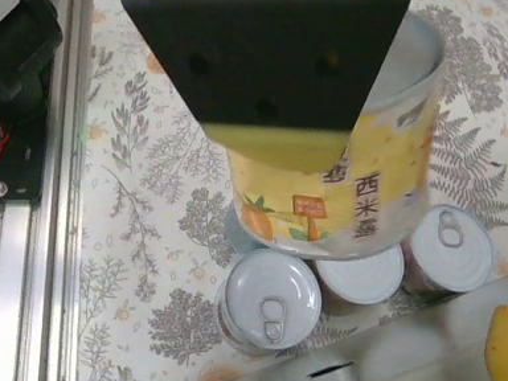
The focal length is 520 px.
<question>Can you estimate how wide the can at pixel <267, 299> actually is?
[1] 5.4 cm
[2] 11.9 cm
[3] 8.1 cm
[4] 17.7 cm</question>
<answer>[3] 8.1 cm</answer>
<question>Depth to the can at pixel <267, 299>, please.
[1] 60.4 cm
[2] 16.4 cm
[3] 25.3 cm
[4] 39.1 cm</question>
<answer>[4] 39.1 cm</answer>
